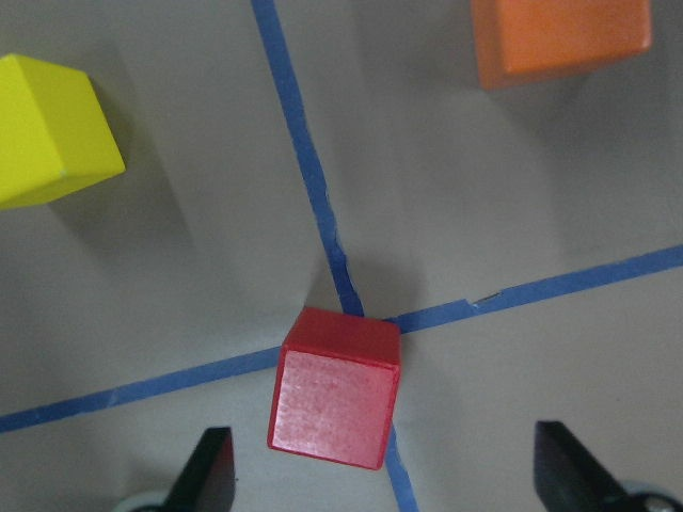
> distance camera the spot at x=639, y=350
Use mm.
About 236 mm
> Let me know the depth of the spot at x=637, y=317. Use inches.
About 9.2 in
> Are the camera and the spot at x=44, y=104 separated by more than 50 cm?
Nope
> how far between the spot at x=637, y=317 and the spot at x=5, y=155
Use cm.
About 28.0 cm
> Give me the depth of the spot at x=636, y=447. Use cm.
About 24.6 cm
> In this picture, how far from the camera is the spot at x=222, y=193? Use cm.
About 23.7 cm
